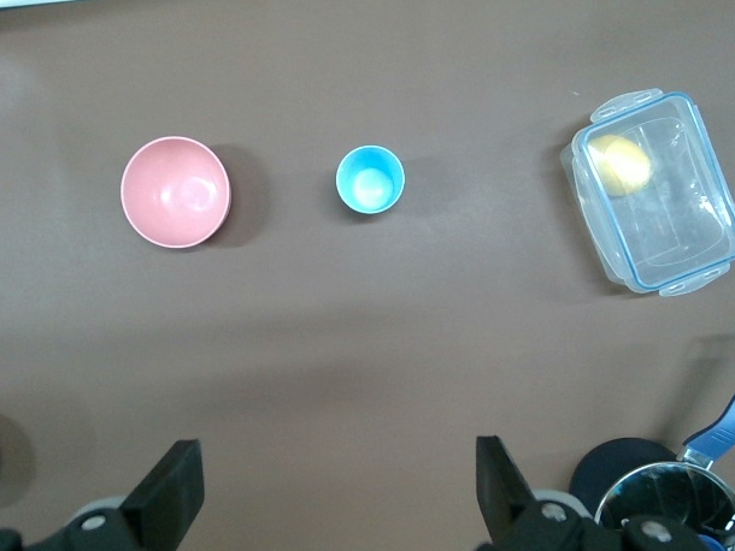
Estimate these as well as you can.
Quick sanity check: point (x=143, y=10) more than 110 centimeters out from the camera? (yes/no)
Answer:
no
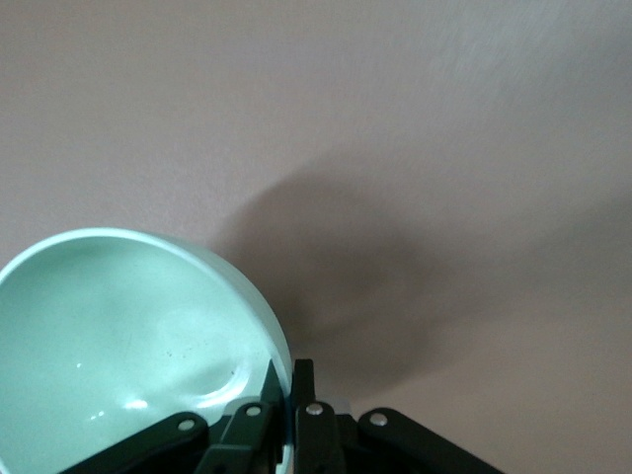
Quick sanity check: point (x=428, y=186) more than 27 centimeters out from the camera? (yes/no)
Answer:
no
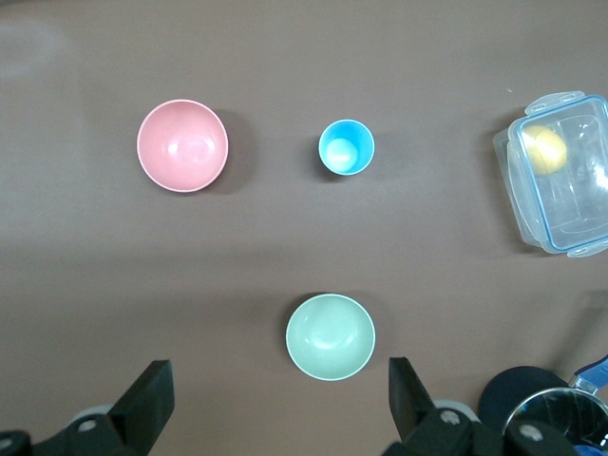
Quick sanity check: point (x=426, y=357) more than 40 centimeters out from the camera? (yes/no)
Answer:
yes
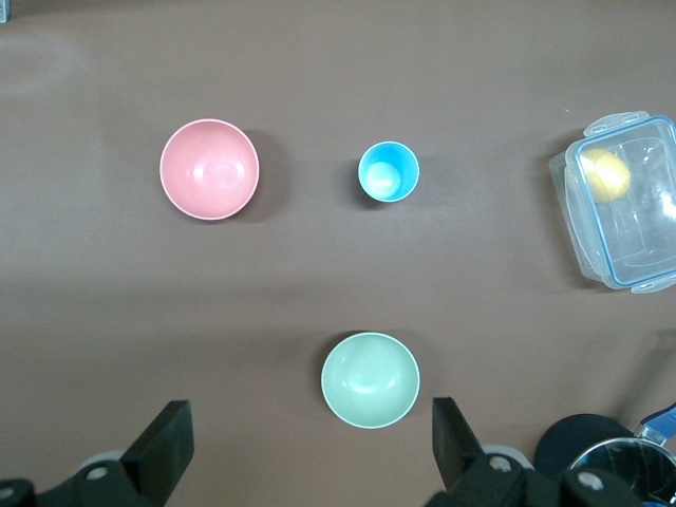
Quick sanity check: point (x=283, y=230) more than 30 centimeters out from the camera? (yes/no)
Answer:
yes
